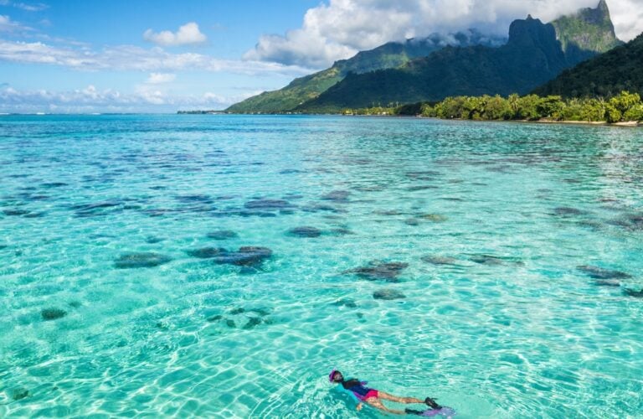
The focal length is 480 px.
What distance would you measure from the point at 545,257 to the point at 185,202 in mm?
20124

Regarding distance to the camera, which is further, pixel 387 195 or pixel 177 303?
pixel 387 195

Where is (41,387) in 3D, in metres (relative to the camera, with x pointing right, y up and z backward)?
(-5.90, -3.75, -10.07)

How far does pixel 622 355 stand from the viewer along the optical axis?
1127 cm

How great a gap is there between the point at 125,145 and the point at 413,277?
242 ft

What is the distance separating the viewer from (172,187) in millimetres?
34969

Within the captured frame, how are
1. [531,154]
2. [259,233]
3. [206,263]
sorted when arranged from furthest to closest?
[531,154] > [259,233] > [206,263]

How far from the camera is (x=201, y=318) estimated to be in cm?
1336

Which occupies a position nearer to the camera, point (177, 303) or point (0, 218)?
point (177, 303)

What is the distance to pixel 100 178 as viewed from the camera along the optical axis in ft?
129

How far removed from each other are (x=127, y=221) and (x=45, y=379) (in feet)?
47.0

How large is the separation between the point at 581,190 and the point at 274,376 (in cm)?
2936

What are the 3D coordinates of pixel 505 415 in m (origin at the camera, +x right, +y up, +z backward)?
(3.51, -3.93, -9.15)

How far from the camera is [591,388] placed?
9953 millimetres

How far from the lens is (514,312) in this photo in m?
13.4

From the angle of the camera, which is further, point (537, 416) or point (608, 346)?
point (608, 346)

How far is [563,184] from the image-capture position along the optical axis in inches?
1383

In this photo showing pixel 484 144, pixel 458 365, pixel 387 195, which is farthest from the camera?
pixel 484 144

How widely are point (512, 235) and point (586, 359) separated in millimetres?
10699

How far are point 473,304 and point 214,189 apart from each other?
77.4 ft

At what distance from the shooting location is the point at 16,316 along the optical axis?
1340 cm

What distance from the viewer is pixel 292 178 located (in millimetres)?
39000

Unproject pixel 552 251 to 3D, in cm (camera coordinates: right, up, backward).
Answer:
(907, -166, -1873)
